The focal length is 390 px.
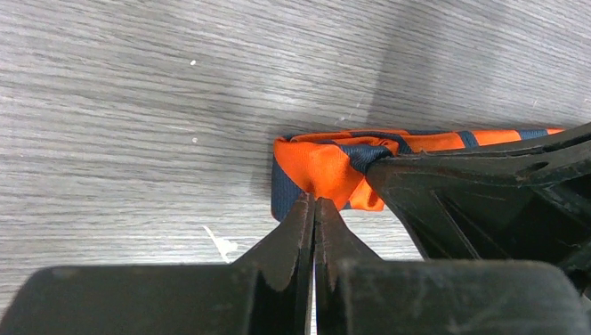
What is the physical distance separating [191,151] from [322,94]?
0.059 meters

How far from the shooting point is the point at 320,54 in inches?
6.20

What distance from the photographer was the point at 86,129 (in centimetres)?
14.1

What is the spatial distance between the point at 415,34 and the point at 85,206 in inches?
6.05

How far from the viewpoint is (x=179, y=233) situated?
0.553 ft

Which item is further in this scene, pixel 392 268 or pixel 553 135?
pixel 553 135

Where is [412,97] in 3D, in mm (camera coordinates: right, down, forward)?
(56, -33, 180)

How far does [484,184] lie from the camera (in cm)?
12.0

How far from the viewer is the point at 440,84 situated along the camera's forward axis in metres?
0.182

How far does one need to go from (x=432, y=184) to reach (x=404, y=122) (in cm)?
5.2

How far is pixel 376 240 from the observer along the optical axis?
0.688 feet

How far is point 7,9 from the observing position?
0.120m

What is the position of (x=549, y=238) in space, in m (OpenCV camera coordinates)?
(0.073, 0.020, 0.106)

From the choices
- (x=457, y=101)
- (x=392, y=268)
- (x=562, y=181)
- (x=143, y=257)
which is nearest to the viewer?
(x=392, y=268)

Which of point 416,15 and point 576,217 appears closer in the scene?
point 576,217

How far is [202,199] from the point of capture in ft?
0.545

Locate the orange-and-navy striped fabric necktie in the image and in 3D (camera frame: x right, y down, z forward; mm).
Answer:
[325,166], at (12, -1, 156)

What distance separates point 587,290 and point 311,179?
0.096 metres
